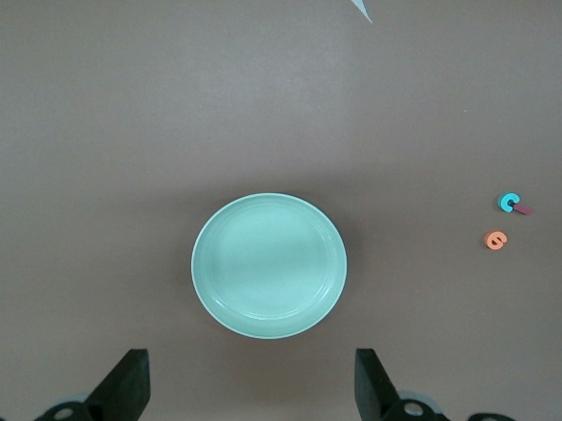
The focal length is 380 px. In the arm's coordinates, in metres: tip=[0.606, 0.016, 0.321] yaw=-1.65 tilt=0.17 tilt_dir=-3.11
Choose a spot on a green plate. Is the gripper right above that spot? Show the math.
Green plate: at (269, 254)
Going straight down, the gripper lands at: (262, 202)
Offset right in the image ≈ 0.007 m
Offset up in the image ≈ -0.071 m
Image right, in the arm's axes = (cos(yaw), sin(yaw)) = (cos(-1.65), sin(-1.65)) = (-0.079, -0.997)
Image up, in the arm's axes = (-sin(yaw), cos(yaw)) = (0.997, -0.079)
Move = offset right · image right + offset up · image up = 0.007 · (-0.079, -0.997) + (-0.071) · (0.997, -0.079) = (-0.071, -0.001) m
Target = tip + move = (0.606, 0.016) + (-0.071, -0.001) = (0.535, 0.015) m
Distance to move = √((-0.071)² + (-0.001)²) = 0.071 m
Lined up (within 0.02 m)? 0.071 ≥ 0.02, so no
